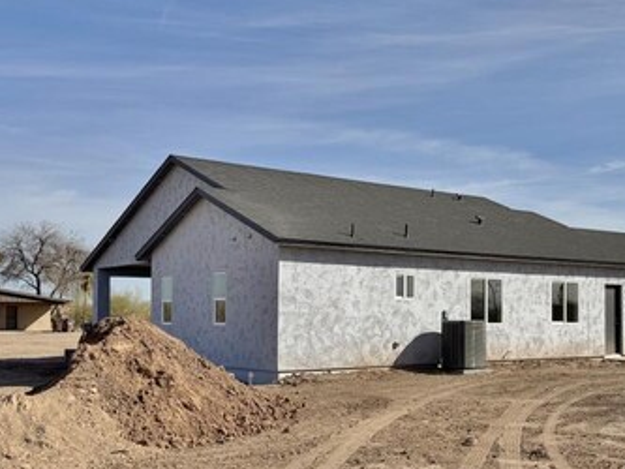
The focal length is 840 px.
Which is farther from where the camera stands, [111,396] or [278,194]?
[278,194]

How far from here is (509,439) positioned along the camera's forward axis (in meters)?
10.8

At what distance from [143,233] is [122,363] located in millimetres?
14909

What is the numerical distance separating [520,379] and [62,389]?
447 inches

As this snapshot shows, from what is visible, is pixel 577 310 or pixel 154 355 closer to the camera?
pixel 154 355

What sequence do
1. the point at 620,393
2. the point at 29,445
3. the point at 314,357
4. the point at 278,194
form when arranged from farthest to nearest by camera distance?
the point at 278,194
the point at 314,357
the point at 620,393
the point at 29,445

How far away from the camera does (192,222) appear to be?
22.8 m

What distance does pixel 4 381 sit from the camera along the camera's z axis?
21.1m

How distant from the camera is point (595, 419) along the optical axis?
41.4 ft

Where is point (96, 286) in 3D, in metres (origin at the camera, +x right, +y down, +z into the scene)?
(-7.27, 1.80, 29.63)

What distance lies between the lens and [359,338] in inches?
796

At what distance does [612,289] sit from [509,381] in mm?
8732

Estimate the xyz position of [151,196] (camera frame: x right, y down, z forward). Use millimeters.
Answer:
(-4895, -1141, 26788)

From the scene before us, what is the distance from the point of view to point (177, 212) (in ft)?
75.1

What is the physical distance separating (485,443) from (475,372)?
404 inches

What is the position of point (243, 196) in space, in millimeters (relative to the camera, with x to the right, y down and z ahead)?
(-1768, -975, 22410)

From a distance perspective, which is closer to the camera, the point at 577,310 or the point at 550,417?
the point at 550,417

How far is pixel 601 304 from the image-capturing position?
25300mm

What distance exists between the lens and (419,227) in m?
23.0

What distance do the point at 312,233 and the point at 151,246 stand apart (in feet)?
21.0

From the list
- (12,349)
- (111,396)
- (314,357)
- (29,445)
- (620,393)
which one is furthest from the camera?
(12,349)

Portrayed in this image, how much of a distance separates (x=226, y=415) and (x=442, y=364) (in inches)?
391

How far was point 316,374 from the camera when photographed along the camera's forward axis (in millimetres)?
19427
